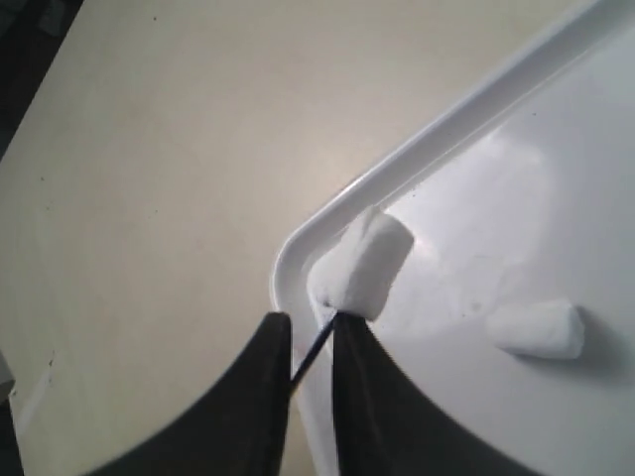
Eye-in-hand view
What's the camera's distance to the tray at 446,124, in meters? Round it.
~0.21 m

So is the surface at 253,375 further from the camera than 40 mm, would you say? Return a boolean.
True

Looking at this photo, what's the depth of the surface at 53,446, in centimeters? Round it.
~37 cm

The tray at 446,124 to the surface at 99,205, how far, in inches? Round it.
~13 in

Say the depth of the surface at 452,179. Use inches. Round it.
~8 in

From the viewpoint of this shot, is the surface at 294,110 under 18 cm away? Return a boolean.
False

